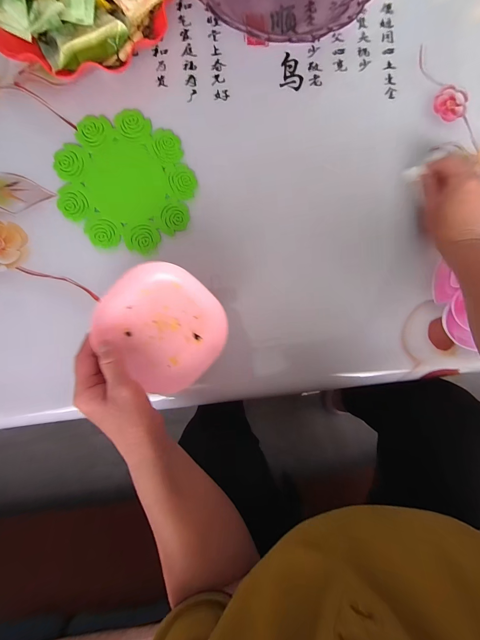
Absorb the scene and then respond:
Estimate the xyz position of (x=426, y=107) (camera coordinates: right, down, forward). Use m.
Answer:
(0.270, -0.309, 0.373)

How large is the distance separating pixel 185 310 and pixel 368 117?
1.231ft

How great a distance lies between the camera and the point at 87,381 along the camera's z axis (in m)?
0.26

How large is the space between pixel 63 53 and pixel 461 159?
48.8 cm

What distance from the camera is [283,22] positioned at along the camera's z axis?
1.122ft

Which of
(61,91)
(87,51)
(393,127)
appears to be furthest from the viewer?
(393,127)

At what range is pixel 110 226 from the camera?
33.8 centimetres

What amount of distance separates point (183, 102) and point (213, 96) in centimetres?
4.0

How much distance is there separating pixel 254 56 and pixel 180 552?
0.59 m

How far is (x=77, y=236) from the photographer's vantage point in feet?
1.09

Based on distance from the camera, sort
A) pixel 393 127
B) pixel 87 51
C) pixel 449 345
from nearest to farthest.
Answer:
pixel 87 51 < pixel 393 127 < pixel 449 345

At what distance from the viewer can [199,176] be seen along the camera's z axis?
347 millimetres

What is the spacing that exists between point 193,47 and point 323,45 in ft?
0.58

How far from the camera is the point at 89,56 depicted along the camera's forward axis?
0.29 m

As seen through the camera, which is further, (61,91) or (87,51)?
(61,91)

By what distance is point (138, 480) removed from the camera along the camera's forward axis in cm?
26.8

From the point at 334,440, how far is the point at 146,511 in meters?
0.67

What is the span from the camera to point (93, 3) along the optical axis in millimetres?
285

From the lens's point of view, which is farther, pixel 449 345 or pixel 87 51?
pixel 449 345

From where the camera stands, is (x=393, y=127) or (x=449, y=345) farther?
(x=449, y=345)

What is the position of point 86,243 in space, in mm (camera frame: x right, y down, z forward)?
(-199, -100, 336)

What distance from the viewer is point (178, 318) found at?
30.2 cm

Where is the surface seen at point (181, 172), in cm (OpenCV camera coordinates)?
(-7.9, -19.7, 34.3)
